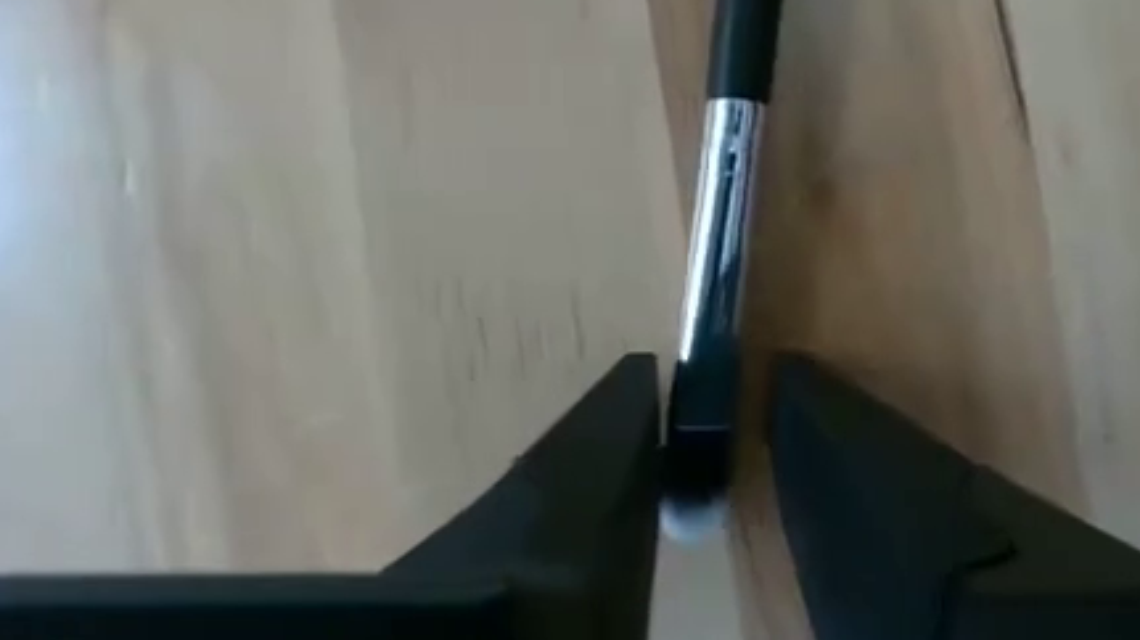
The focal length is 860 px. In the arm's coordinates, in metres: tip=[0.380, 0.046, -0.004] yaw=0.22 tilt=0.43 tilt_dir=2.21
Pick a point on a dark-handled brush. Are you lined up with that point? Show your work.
Dark-handled brush: pixel (723, 165)
Going straight down, the gripper lands at: (730, 401)
Gap right in the picture ≈ 0.002 m
Gap up in the picture ≈ 0.027 m
Picture right, in the arm's axes = (cos(yaw), sin(yaw)) = (cos(0.22), sin(0.22)) = (0.976, 0.218)
Picture up, in the arm's axes = (-sin(yaw), cos(yaw)) = (-0.218, 0.976)
Move = gap right × picture right + gap up × picture up = 0.002 × (0.976, 0.218) + 0.027 × (-0.218, 0.976) = (-0.004, 0.027) m
Target = tip + move = (0.380, 0.046) + (-0.004, 0.027) = (0.376, 0.073) m
Distance to move = √((-0.004)² + 0.027²) = 0.027 m
Lined up (within 0.02 m)? 0.027 ≥ 0.02, so no
